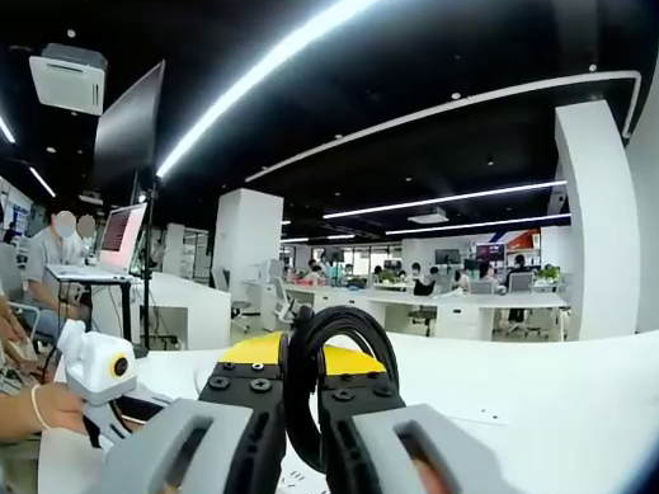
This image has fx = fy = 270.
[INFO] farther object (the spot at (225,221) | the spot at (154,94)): the spot at (225,221)
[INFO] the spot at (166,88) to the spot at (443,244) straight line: 5.46 meters
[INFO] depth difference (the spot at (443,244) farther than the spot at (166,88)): 3.08 meters
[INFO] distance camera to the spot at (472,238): 5.05 meters
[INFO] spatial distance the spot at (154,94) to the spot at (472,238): 5.71 meters
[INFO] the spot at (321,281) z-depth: 4.45 meters
